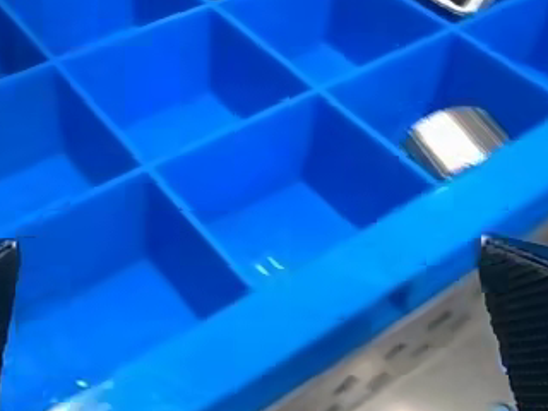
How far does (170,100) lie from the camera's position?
0.227m

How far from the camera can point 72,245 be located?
167 mm

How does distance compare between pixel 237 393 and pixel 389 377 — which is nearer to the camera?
pixel 237 393

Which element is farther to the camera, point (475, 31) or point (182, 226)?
point (475, 31)

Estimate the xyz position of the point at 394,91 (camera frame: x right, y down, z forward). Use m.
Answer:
(0.036, -0.035, 0.215)

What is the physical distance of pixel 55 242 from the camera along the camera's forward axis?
0.162 meters

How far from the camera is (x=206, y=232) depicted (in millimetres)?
158

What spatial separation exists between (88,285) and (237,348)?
0.257 ft

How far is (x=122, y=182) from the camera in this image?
6.40 inches

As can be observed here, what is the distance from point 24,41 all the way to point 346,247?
12.5cm

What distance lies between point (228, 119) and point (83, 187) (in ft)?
0.185

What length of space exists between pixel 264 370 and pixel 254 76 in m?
0.118

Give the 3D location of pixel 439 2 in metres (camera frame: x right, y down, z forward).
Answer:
(0.057, -0.072, 0.246)

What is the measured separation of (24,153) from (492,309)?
14.7cm

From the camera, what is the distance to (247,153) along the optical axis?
0.190 m

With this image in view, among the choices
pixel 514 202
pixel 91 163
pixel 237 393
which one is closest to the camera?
pixel 237 393

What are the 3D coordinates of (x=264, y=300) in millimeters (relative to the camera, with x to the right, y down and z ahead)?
(-2, 17, 125)

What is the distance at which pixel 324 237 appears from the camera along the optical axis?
0.674 feet

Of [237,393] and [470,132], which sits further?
[470,132]

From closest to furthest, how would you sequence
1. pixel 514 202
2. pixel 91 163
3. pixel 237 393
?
pixel 237 393, pixel 514 202, pixel 91 163

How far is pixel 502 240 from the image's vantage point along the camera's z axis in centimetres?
10.5

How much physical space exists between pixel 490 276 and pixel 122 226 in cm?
9.9

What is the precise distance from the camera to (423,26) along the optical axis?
8.86 inches
